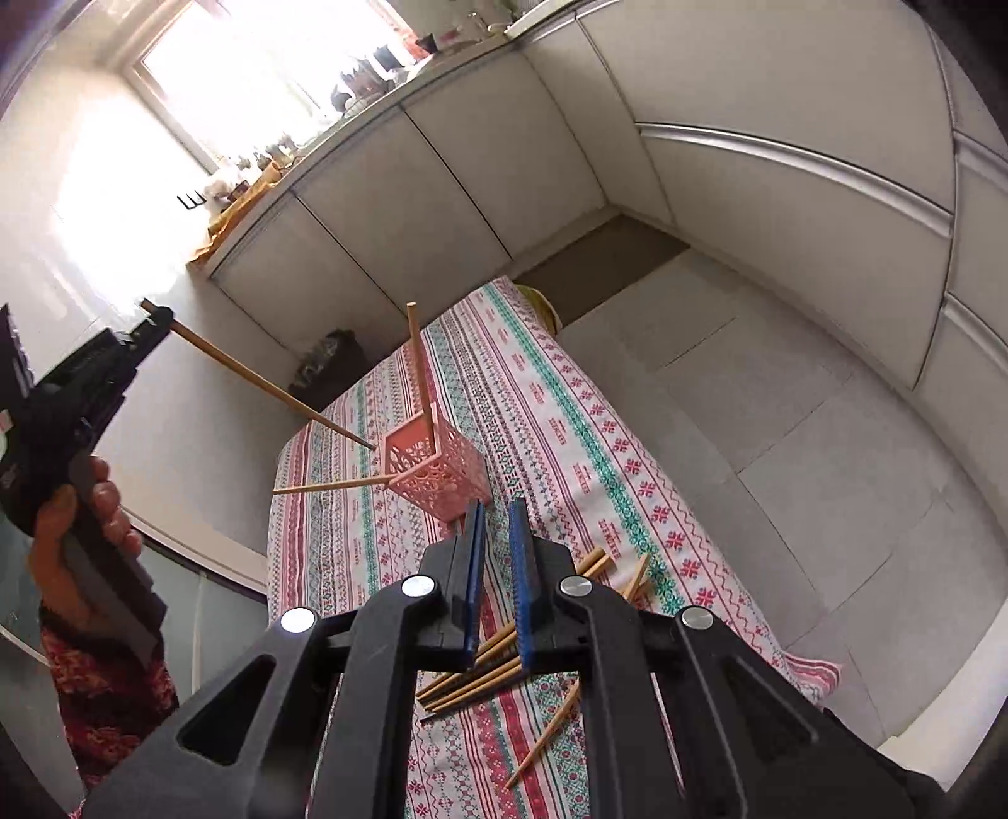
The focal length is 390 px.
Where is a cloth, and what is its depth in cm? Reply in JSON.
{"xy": [554, 445], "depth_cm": 40.6}
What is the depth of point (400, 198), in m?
0.983
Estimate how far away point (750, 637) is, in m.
0.198
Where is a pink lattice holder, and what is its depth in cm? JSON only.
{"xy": [442, 482], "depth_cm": 37.4}
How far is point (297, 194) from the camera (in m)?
0.877
